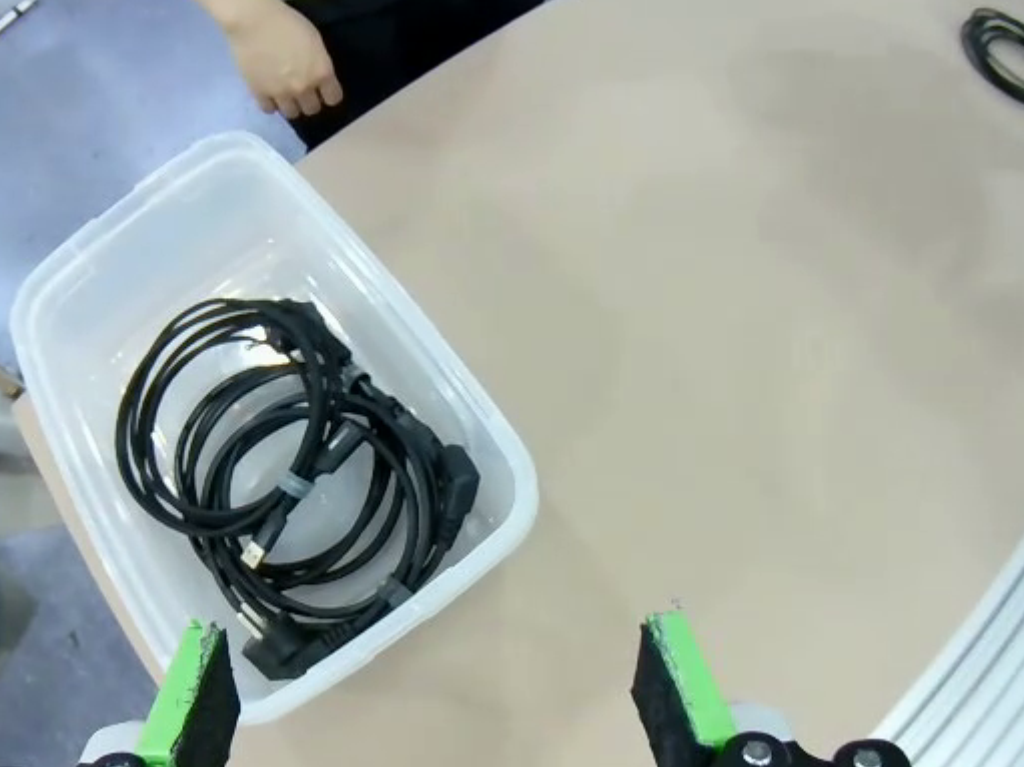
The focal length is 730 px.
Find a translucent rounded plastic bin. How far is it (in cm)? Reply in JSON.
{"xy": [223, 223], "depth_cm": 48.9}
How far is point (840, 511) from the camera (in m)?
0.42
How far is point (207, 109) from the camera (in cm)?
181.5
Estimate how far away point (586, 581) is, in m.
0.43
